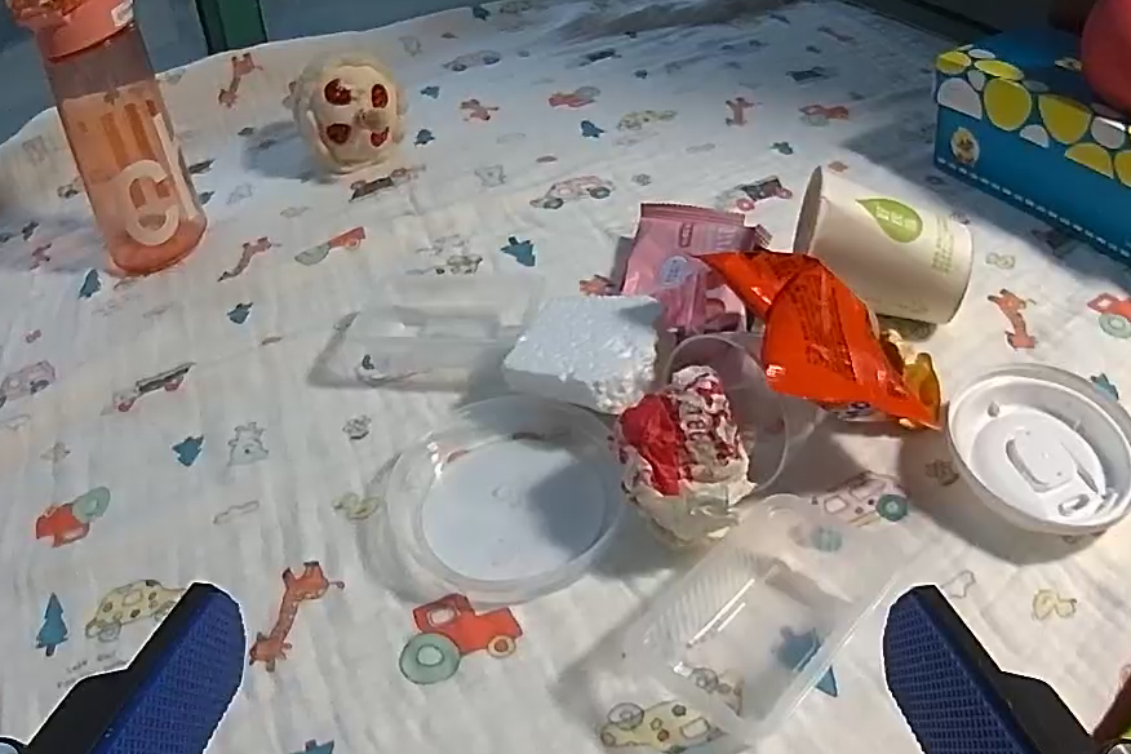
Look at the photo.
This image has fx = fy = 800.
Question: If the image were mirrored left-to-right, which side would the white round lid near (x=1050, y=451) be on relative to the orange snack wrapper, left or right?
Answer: left

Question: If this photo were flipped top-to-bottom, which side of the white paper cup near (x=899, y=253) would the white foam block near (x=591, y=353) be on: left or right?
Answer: left

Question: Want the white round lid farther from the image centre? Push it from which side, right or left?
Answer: left

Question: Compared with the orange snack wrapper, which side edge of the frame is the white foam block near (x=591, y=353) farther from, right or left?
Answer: right

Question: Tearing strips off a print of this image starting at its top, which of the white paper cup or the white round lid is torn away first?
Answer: the white paper cup

